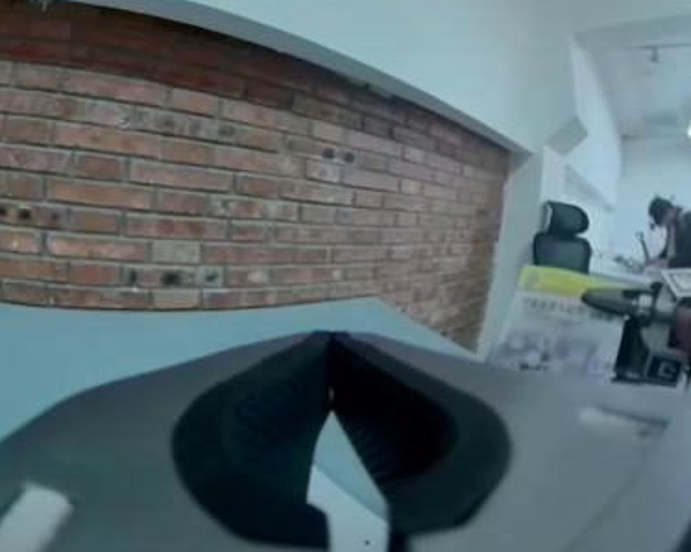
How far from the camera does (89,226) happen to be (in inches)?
17.32

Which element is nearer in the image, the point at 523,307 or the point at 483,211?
the point at 523,307

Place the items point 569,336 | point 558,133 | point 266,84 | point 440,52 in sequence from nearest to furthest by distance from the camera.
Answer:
point 569,336 < point 266,84 < point 440,52 < point 558,133

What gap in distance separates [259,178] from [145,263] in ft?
1.07

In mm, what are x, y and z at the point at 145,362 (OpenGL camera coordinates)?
(-333, -166, -422)

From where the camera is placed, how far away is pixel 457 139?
986 millimetres

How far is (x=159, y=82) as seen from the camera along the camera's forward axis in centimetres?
41.2

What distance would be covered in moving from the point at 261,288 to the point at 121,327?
337 mm

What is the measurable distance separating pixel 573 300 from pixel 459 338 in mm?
1090

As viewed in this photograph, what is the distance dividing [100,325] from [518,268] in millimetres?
1627

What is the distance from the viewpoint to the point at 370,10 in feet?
1.58

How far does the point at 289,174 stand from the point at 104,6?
0.59 metres

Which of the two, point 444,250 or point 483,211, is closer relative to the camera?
point 444,250

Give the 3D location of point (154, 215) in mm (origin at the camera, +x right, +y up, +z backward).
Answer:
(-405, 111, -509)

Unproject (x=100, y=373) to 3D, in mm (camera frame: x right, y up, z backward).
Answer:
(-373, -179, -358)

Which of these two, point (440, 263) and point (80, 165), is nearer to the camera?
point (80, 165)

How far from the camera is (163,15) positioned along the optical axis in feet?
1.06

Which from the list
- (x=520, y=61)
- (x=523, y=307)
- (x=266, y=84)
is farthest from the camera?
(x=520, y=61)

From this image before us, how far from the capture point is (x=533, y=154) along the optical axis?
116.8cm

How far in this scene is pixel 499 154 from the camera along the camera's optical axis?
3.973ft

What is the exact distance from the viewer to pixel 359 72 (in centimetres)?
58.1

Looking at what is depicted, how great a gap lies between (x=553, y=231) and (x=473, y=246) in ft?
1.39

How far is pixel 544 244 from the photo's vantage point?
1.19 metres
